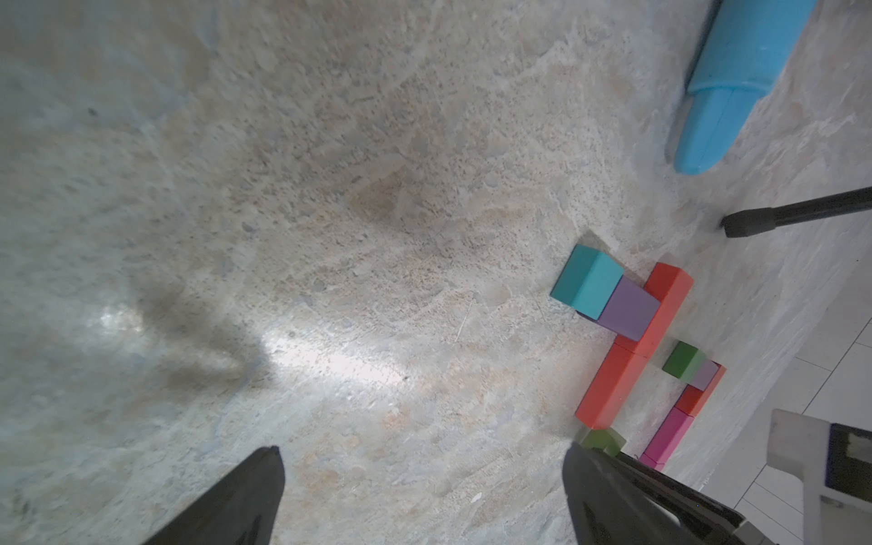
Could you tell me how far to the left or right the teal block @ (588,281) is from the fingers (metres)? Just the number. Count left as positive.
-0.083
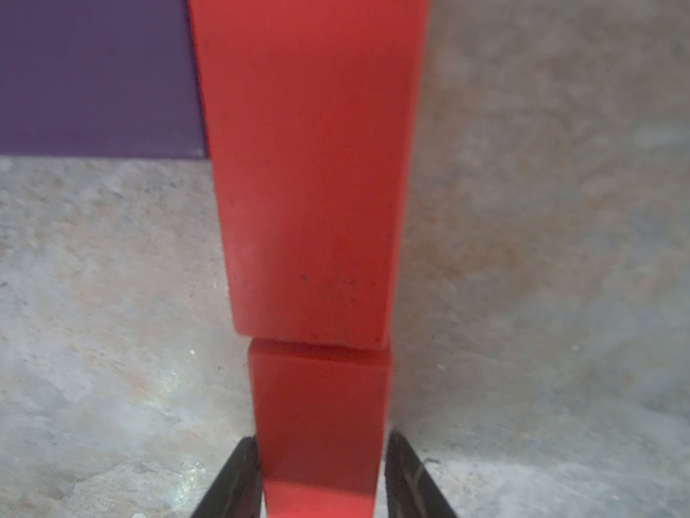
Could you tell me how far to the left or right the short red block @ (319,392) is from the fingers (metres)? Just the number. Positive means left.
+0.001
